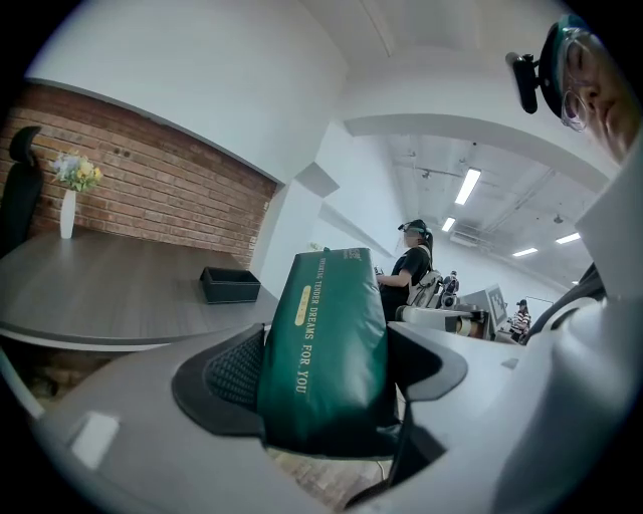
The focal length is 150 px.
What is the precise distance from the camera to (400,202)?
3.811 m

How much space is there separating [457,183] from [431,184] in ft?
2.029

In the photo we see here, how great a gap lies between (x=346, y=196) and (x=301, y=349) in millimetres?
1917

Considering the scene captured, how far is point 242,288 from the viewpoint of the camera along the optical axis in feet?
1.743

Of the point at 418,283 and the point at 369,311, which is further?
the point at 418,283

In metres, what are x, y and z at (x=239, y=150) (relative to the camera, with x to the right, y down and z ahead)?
(-0.523, -0.655, 0.764)

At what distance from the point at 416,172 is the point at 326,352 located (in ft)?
11.840

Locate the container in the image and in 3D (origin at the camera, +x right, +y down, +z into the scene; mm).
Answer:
(229, 284), at (-333, 106, 483)

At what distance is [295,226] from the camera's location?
128.5cm

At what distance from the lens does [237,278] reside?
624mm

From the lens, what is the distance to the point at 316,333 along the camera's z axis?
0.327 feet

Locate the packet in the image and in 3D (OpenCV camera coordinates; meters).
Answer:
[324,322], at (0.000, 0.049, 0.103)

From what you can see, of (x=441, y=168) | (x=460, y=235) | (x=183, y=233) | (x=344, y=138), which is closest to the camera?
(x=183, y=233)

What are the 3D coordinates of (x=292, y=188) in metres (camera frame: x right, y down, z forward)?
(-0.241, -0.525, 1.124)

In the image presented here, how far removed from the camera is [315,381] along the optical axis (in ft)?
0.258

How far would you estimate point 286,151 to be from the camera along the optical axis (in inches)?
39.58

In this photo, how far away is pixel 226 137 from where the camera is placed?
668mm

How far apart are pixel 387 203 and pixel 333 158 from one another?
2319mm

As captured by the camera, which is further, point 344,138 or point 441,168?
point 441,168
